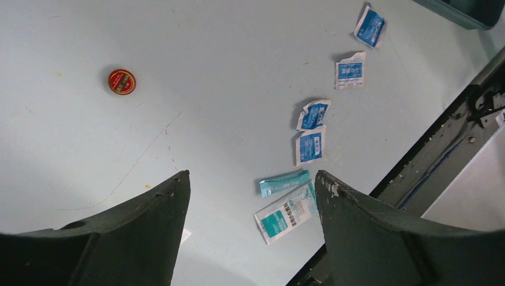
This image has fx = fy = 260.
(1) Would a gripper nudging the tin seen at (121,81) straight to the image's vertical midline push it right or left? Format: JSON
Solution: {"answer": "right"}
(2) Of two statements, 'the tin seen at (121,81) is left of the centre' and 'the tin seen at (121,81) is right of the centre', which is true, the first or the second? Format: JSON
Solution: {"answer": "the first"}
